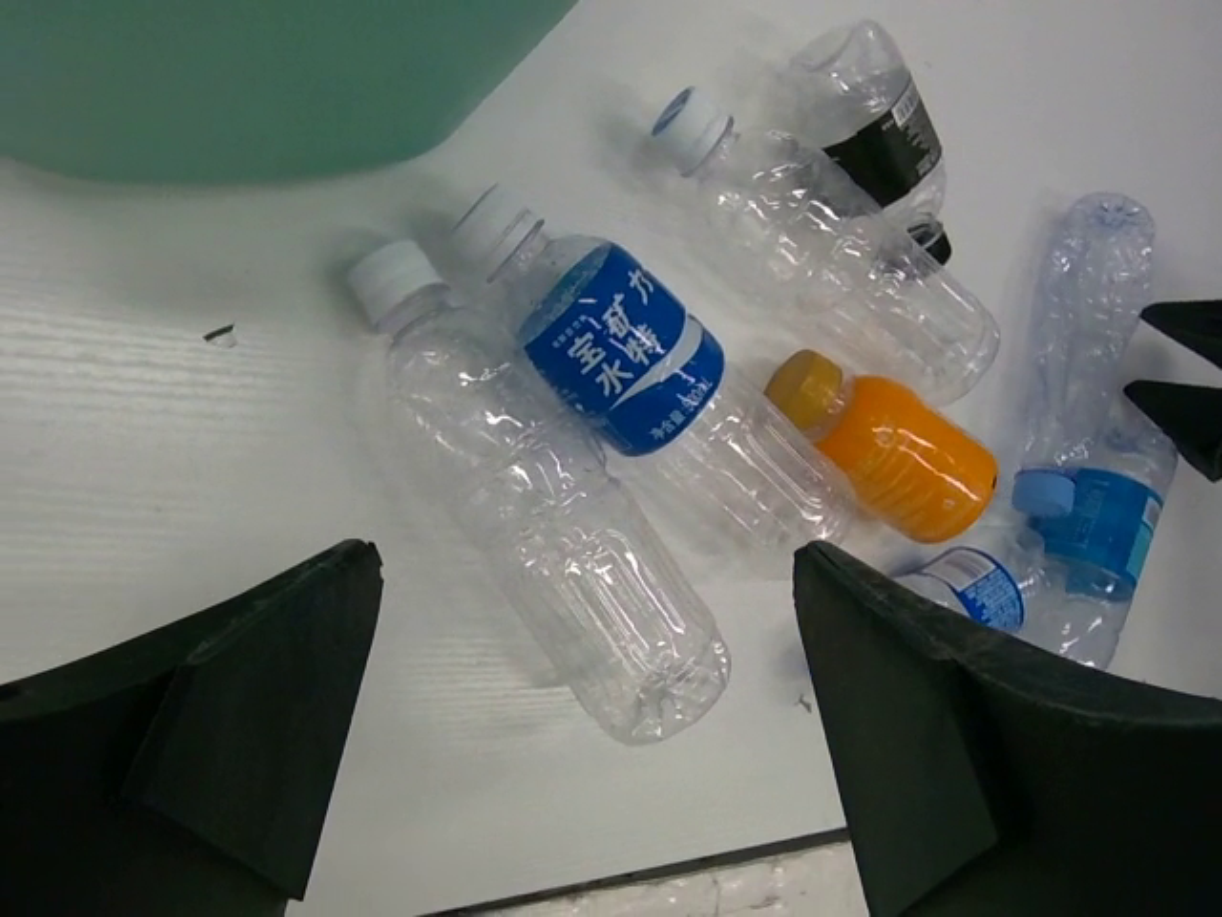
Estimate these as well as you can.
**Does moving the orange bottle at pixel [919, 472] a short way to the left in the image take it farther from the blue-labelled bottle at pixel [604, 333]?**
No.

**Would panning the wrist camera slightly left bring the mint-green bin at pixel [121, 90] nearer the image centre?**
Yes.

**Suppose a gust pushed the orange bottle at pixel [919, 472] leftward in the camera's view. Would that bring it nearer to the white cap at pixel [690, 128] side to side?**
Yes.

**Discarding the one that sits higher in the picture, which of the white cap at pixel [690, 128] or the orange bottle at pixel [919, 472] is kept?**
The orange bottle.

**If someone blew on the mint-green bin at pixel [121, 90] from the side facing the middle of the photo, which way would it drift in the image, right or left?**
Left.

